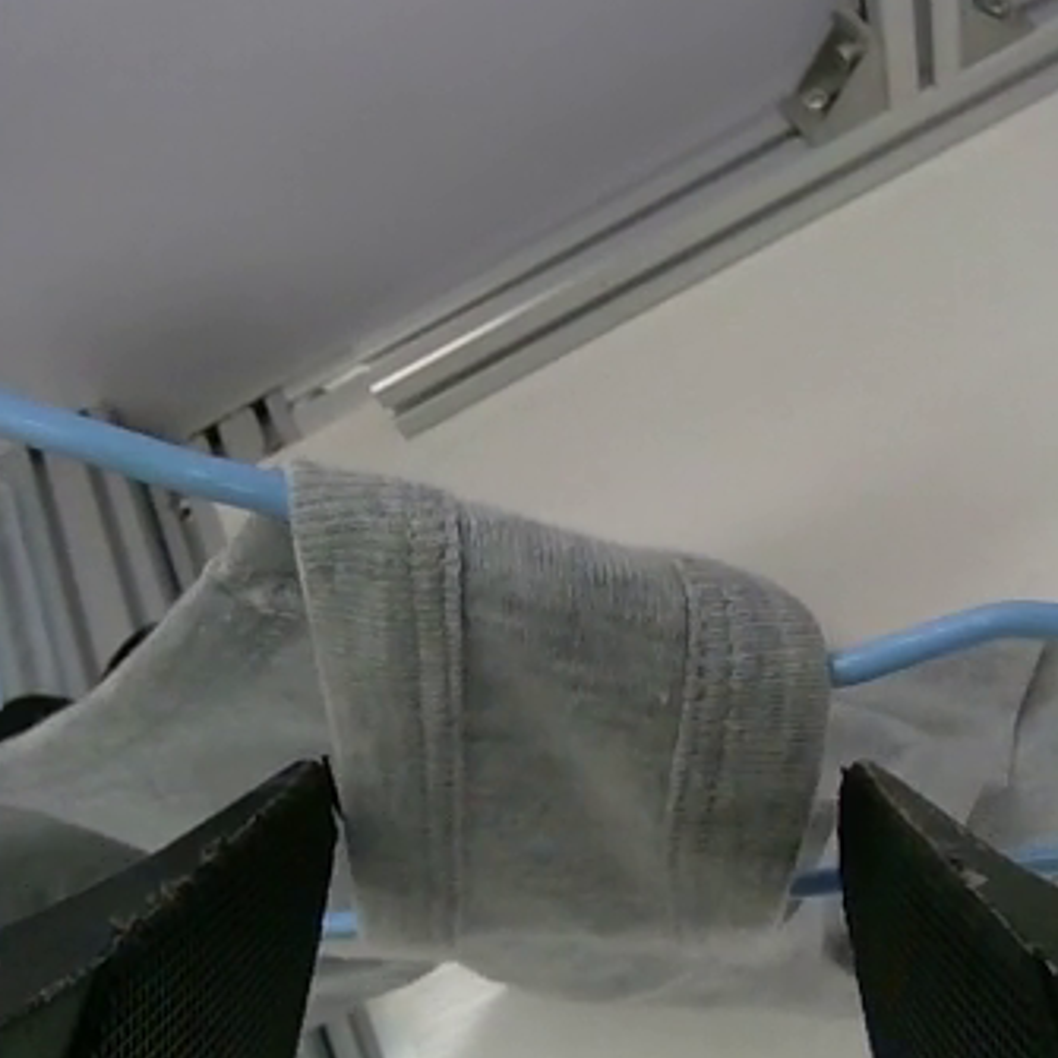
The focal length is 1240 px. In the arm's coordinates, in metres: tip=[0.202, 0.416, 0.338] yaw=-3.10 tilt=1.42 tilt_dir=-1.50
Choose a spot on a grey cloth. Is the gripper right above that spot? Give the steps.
Grey cloth: at (585, 737)
Spot straight below the gripper: (578, 787)
Error right in the picture ≈ 0.005 m
Error up in the picture ≈ -0.001 m
Picture right, in the arm's axes = (cos(yaw), sin(yaw)) = (cos(-3.10), sin(-3.10)) = (-0.999, -0.042)
Picture up, in the arm's axes = (-sin(yaw), cos(yaw)) = (0.042, -0.999)
Move = error right * picture right + error up * picture up = 0.005 * (-0.999, -0.042) + (-0.001) * (0.042, -0.999) = (-0.005, 0.001) m
Goal = tip + move = (0.202, 0.416) + (-0.005, 0.001) = (0.197, 0.417) m
Length of the move = sqrt((-0.005)^2 + 0.001^2) = 0.005 m
Lined up (within 0.02 m)? 0.005 < 0.02, so yes
